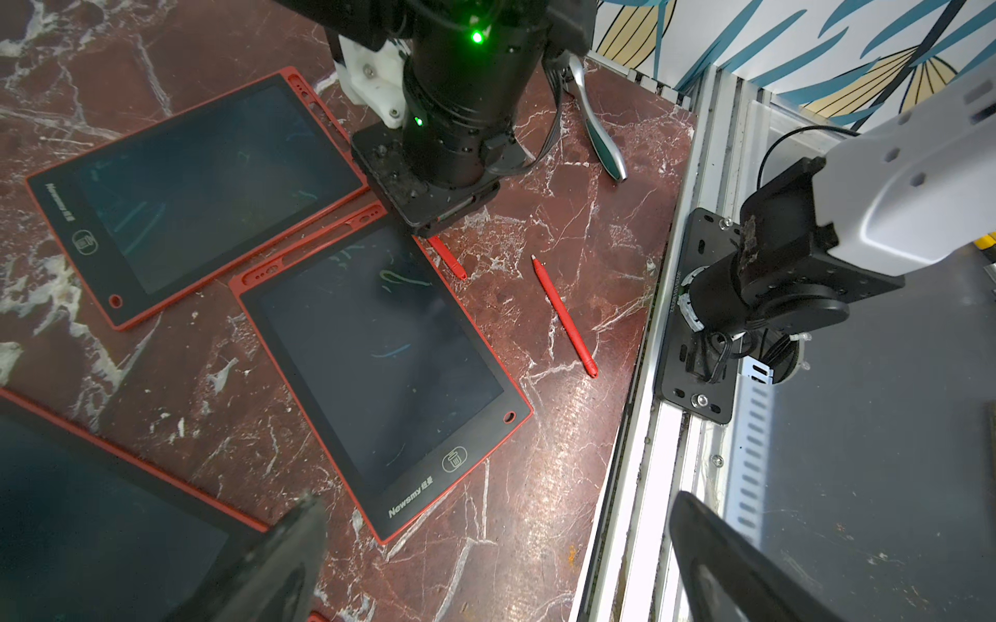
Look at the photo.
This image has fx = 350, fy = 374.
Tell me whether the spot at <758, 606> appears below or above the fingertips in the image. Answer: Below
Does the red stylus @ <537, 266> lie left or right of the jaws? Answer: Right
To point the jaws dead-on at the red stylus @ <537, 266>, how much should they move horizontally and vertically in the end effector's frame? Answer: 3.9 cm to the right / 2.7 cm down
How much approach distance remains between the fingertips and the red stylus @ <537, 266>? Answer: Approx. 24.7 cm
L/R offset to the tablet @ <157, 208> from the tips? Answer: 27.5 cm to the left
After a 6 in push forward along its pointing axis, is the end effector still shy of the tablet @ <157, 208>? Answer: Yes
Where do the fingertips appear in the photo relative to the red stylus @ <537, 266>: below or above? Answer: Below
